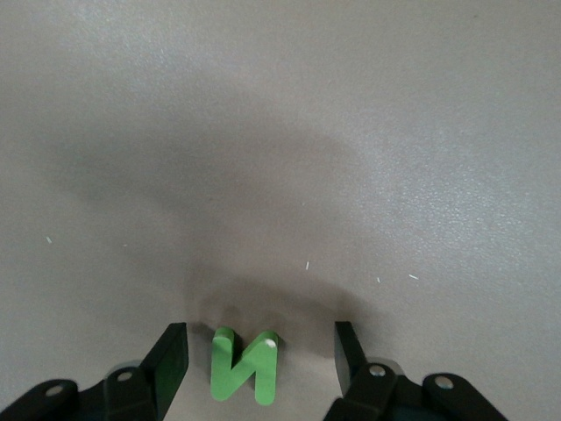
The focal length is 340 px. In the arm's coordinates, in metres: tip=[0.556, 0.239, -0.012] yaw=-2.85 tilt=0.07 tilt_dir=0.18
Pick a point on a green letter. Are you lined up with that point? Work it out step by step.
Green letter: at (258, 360)
Where the gripper would land: (260, 335)
Offset right in the picture ≈ 0.001 m
Offset up in the picture ≈ -0.003 m
Picture right, in the arm's axes = (cos(yaw), sin(yaw)) = (cos(-2.85), sin(-2.85)) = (-0.958, -0.287)
Picture up, in the arm's axes = (-sin(yaw), cos(yaw)) = (0.287, -0.958)
Move = offset right · picture right + offset up · picture up = 0.001 · (-0.958, -0.287) + (-0.003) · (0.287, -0.958) = (-0.002, 0.003) m
Target = tip + move = (0.556, 0.239) + (-0.002, 0.003) = (0.554, 0.242) m
Distance to move = √((-0.002)² + 0.003²) = 0.004 m
Lined up (within 0.02 m)? 0.004 < 0.02, so yes
